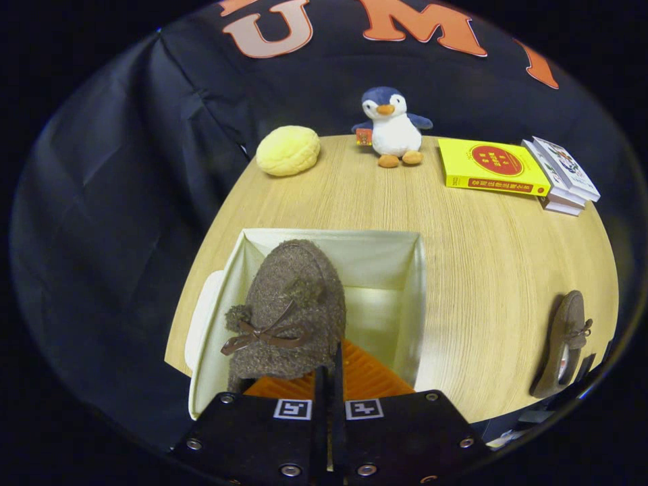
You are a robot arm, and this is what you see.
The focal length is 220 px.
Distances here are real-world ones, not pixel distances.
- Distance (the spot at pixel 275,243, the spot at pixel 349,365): 18 cm
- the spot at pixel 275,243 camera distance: 25 cm
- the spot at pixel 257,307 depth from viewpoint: 13 cm
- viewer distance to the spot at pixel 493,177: 35 cm
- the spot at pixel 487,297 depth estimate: 28 cm
